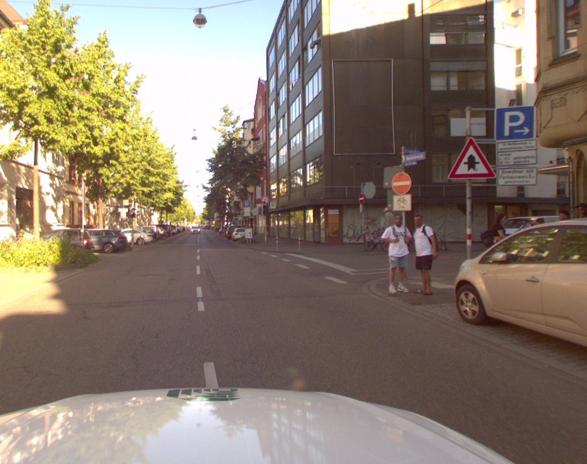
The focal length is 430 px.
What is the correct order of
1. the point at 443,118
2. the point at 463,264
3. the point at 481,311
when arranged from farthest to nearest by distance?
the point at 443,118 → the point at 463,264 → the point at 481,311

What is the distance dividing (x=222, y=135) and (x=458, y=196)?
20582 millimetres

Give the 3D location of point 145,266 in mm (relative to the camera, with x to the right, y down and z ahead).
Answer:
(-5672, 1288, 15703)

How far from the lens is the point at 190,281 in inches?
448

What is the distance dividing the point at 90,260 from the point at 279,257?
8405 millimetres

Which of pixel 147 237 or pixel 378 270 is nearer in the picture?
pixel 378 270

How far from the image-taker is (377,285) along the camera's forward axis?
11367 millimetres

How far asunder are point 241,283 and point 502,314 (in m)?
6.04

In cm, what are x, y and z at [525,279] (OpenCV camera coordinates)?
(283, 59, 637)

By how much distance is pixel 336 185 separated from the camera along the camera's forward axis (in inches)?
1199

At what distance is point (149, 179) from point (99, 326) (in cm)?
3619

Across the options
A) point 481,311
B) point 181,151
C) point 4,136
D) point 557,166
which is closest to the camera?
point 481,311

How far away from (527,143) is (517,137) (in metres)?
0.20

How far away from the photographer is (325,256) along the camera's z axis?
2144cm

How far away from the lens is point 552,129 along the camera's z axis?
11960 mm

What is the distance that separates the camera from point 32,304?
767 cm

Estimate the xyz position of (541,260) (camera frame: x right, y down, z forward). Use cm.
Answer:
(294, 34, 623)

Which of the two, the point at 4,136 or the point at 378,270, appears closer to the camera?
the point at 378,270

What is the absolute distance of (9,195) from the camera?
2248 cm

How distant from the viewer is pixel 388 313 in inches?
319

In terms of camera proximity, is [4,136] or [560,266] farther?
[4,136]

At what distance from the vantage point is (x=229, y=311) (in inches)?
300

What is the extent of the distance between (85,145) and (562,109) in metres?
23.3
